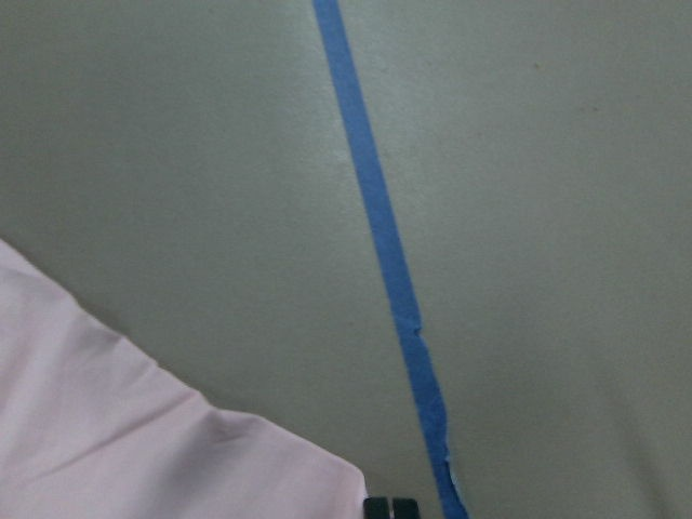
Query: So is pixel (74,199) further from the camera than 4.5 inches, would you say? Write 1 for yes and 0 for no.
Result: 1
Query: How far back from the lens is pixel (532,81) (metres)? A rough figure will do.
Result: 0.20 metres
